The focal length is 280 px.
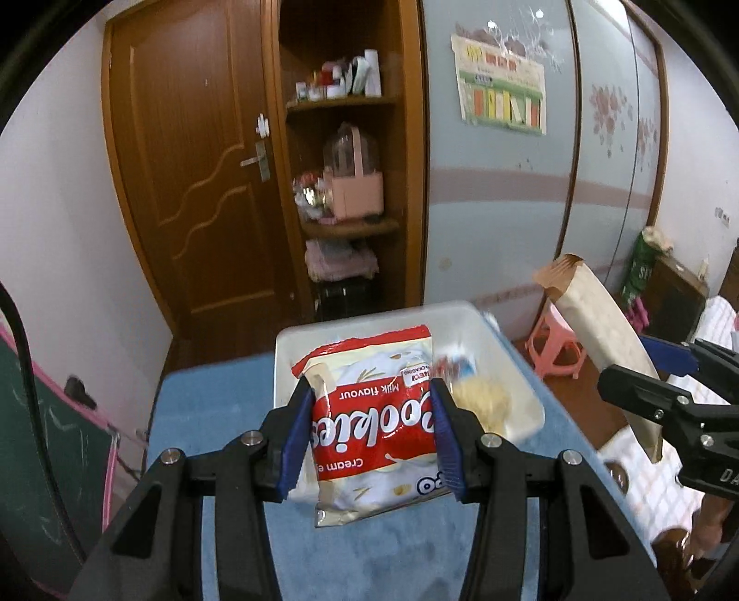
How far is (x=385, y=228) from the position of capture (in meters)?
0.898

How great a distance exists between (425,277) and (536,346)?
2.660 ft

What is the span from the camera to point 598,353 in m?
0.103

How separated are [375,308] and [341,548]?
1081mm

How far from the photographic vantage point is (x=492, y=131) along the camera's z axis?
71.5 centimetres

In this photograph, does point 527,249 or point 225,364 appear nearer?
point 225,364

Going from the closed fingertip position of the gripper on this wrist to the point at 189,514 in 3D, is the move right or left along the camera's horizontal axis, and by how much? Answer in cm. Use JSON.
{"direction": "left", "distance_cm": 4.7}

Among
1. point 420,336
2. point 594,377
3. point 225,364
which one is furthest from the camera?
point 594,377

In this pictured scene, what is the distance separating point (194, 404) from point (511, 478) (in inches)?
19.66

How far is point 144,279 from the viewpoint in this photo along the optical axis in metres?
1.198

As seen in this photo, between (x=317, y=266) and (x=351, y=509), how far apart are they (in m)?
1.142

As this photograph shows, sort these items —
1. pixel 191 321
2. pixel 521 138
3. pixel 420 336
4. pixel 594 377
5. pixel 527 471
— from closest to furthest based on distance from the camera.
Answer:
1. pixel 527 471
2. pixel 420 336
3. pixel 521 138
4. pixel 594 377
5. pixel 191 321

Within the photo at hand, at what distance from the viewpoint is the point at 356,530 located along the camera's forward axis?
263 millimetres

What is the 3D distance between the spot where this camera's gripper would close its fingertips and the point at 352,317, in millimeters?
1134

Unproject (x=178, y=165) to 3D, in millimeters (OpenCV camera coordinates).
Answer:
(-894, -701, 989)

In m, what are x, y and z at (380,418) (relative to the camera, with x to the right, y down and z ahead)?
(0.005, 0.039, 0.101)

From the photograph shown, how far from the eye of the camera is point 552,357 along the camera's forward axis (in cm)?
113.6

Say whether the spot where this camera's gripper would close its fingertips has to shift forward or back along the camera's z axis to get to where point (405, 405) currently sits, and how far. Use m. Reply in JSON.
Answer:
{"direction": "back", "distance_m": 0.026}

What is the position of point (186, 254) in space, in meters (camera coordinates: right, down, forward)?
(-0.952, -0.310, 1.254)

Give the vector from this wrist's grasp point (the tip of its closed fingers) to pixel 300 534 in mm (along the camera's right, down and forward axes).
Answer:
(-79, 227, 126)

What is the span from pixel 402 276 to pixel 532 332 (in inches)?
37.81

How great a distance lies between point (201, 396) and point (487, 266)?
3.404ft

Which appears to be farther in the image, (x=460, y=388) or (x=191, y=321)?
(x=191, y=321)

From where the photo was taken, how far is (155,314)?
1.283m

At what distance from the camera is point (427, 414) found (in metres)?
0.105

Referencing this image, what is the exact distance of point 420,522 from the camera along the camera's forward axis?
265 millimetres

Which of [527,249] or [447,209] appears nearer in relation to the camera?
[447,209]
